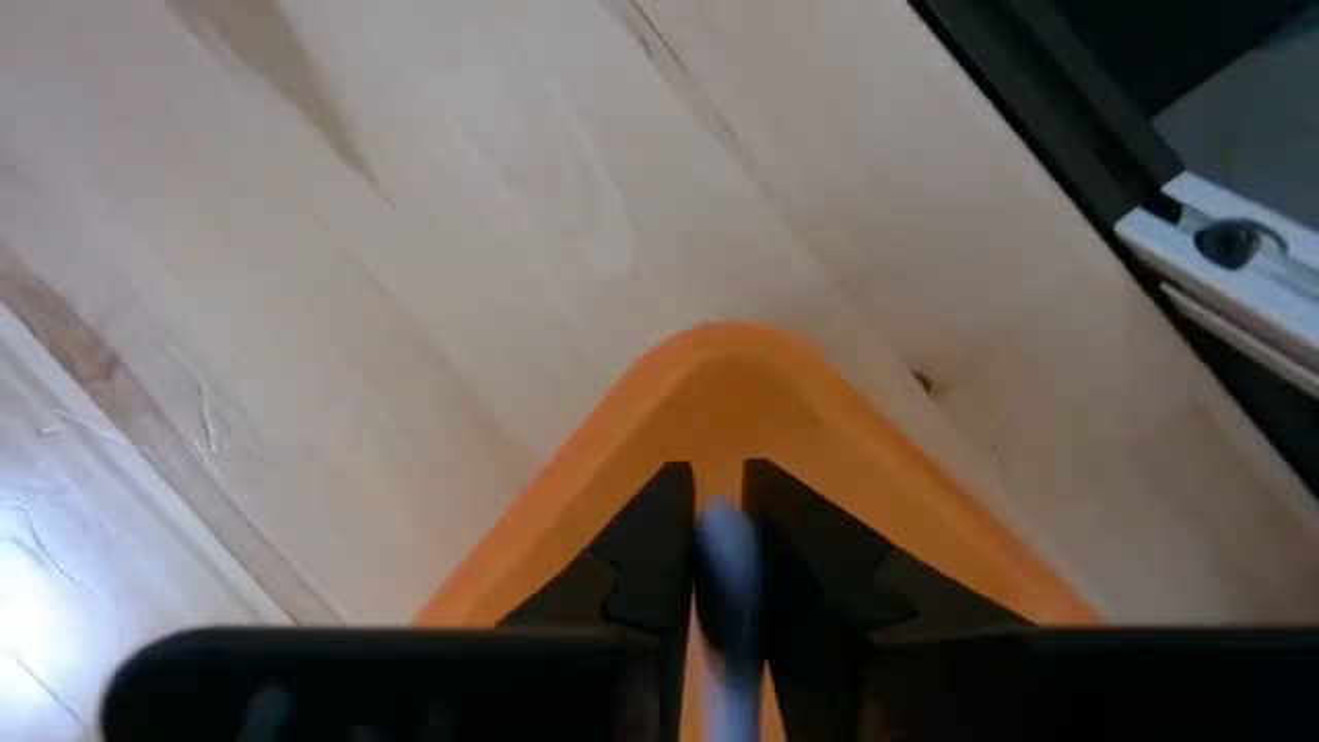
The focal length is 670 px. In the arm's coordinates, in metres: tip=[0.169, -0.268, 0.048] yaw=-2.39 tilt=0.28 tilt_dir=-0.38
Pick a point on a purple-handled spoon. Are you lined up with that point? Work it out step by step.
Purple-handled spoon: pixel (722, 588)
Going straight down, the gripper lands at: (733, 437)
Offset right in the picture ~ 0.001 m
Offset up in the picture ~ -0.005 m
Picture right, in the arm's axes = (cos(yaw), sin(yaw)) = (cos(-2.39), sin(-2.39)) = (-0.731, -0.683)
Picture up, in the arm's axes = (-sin(yaw), cos(yaw)) = (0.683, -0.731)
Move = offset right * picture right + offset up * picture up = 0.001 * (-0.731, -0.683) + (-0.005) * (0.683, -0.731) = (-0.004, 0.003) m
Goal = tip + move = (0.169, -0.268) + (-0.004, 0.003) = (0.165, -0.265) m
Length of the move = sqrt((-0.004)**2 + 0.003**2) = 0.005 m
Lined up (within 0.02 m)? 0.005 < 0.02, so yes
